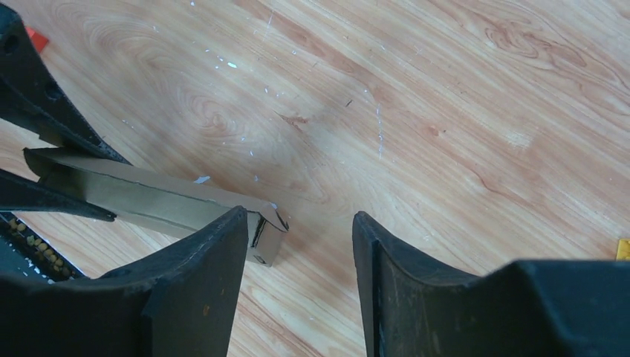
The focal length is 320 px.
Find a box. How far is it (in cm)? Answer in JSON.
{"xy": [165, 204], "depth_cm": 17.2}
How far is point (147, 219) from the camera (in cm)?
17.4
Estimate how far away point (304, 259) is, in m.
0.248
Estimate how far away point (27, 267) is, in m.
0.262
